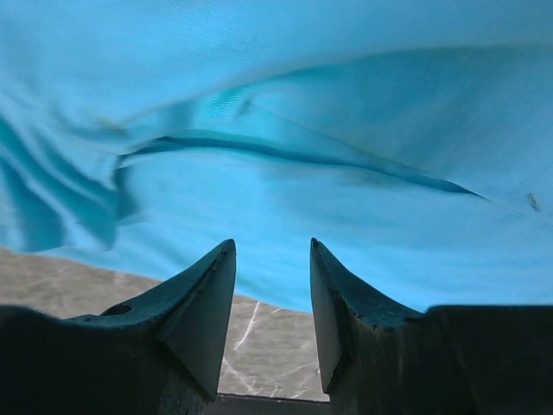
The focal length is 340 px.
Q1. For this frame, decide whether the end effector is aligned with the cloth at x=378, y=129 to within 1.3 inches.
A1. no

Q2. I'd like the distance from the camera to the cloth. Measure in inches. Answer in a sentence.
A2. The distance from the camera to the cloth is 5.9 inches.

